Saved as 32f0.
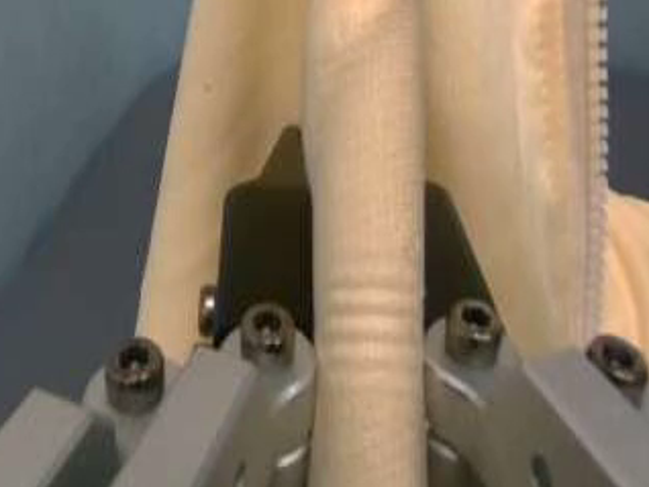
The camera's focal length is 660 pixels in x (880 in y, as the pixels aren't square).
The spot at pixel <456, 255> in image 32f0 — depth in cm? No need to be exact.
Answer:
11 centimetres
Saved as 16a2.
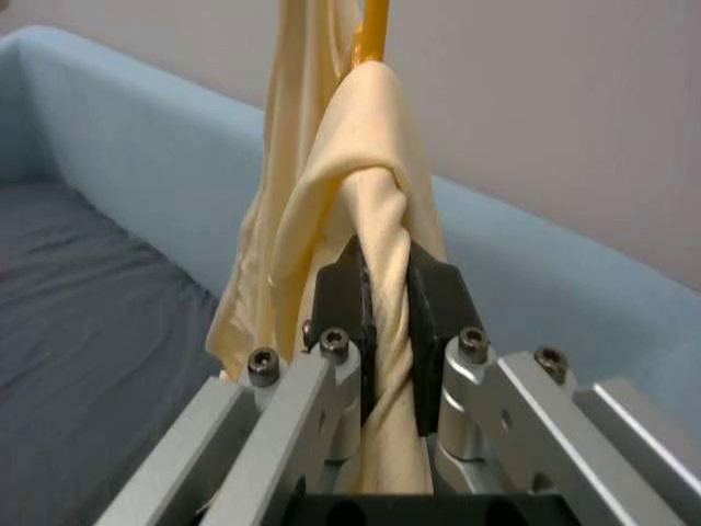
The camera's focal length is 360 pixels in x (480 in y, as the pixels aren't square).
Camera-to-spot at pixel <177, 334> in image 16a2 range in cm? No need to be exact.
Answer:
84 centimetres
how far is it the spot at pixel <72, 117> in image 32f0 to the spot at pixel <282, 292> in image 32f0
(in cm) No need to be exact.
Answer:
62 centimetres
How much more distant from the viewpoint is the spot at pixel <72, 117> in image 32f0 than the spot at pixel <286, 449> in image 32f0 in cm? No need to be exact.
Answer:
56 centimetres
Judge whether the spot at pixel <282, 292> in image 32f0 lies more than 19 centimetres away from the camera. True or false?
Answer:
false
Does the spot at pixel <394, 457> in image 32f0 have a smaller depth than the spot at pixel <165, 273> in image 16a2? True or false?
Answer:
true
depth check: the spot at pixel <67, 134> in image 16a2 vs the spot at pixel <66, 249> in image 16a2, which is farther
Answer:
the spot at pixel <67, 134> in image 16a2
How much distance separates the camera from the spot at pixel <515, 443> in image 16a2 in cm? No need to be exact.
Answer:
7 centimetres
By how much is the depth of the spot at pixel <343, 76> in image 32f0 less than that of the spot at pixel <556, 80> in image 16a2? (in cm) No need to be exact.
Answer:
44 centimetres
